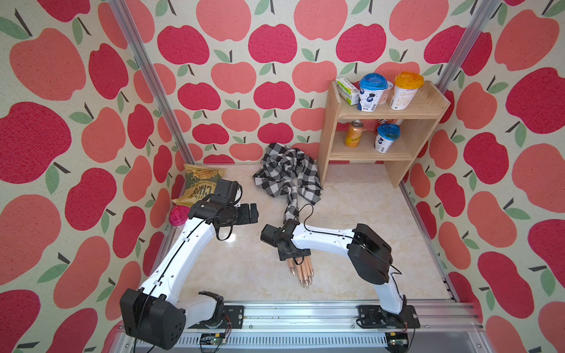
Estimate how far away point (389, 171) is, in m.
1.185
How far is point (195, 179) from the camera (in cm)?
105.7
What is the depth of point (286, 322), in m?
0.749
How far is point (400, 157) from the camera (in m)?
0.971
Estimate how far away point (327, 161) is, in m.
0.976
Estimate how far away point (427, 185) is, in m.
1.000
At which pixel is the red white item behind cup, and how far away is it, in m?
(398, 121), 1.060 m
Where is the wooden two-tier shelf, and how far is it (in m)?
(425, 107), 0.829 m
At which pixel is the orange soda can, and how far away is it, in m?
(355, 130), 0.933 m
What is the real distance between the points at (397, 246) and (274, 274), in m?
0.540
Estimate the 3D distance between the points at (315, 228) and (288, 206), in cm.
41.7
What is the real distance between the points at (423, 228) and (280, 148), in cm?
81.2
